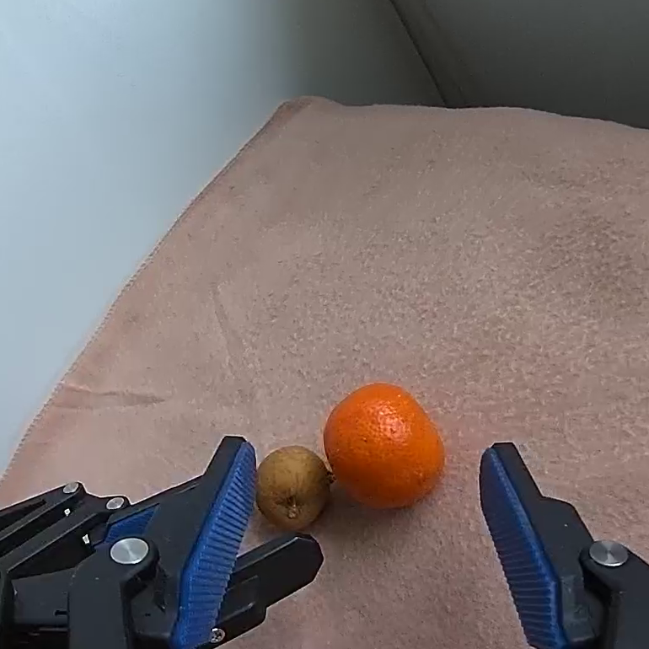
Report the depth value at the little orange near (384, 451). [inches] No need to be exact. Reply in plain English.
Measured from the camera, the little orange near (384, 451) is 5 in away.
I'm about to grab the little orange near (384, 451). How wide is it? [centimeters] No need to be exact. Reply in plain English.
Width-wise, the little orange near (384, 451) comes in at 3 cm.
